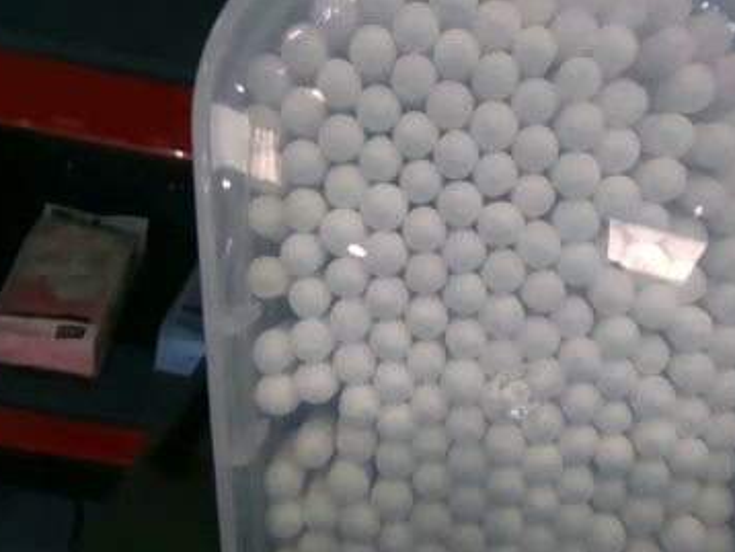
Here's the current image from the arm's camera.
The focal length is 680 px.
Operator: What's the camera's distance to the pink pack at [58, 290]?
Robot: 0.706m.
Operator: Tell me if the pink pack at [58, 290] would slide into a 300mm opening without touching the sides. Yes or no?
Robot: Yes.
